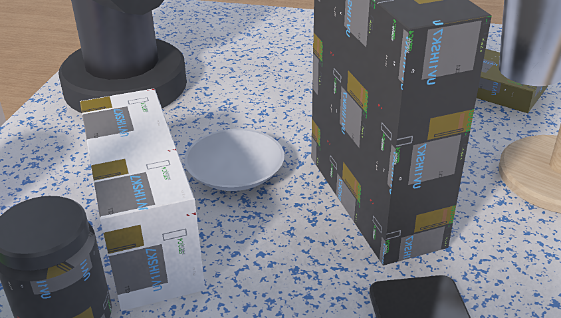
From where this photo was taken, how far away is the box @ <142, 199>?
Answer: 18.3 in.
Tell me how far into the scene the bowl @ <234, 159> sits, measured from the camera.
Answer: Close to 25.9 in.
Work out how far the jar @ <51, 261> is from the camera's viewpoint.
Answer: Maybe 16.7 in.
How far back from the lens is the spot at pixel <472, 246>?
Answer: 22.0 in.
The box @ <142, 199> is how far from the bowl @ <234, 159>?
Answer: Estimated: 7.9 in.
